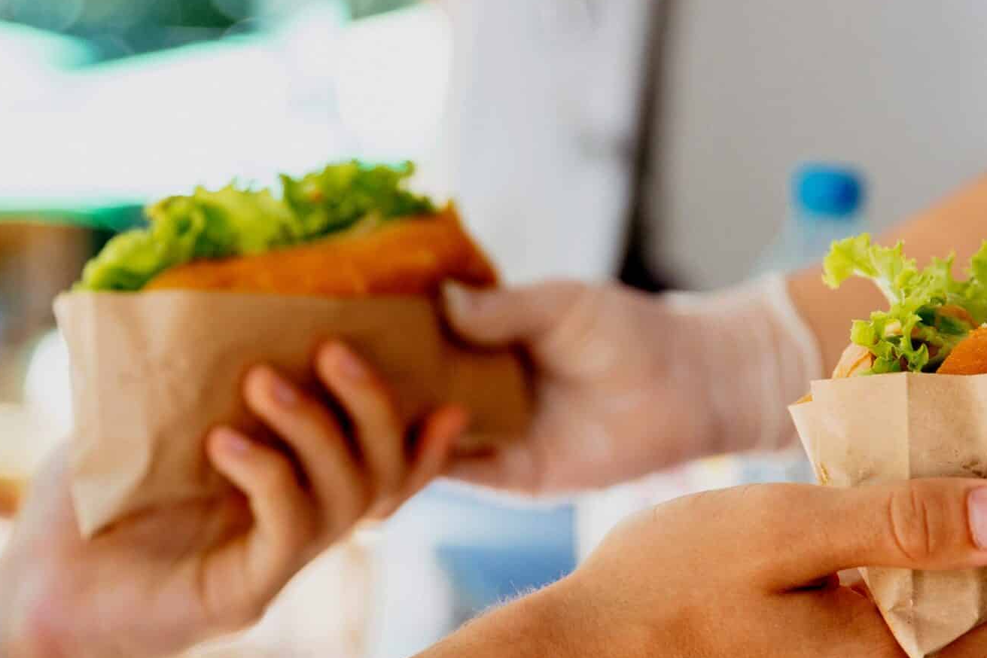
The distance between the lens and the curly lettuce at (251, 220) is 85.3 cm.
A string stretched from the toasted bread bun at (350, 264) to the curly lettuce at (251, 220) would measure 3.7 cm.
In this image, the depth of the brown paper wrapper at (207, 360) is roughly 81.9 cm.
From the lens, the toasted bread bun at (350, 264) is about 85.9 cm away.
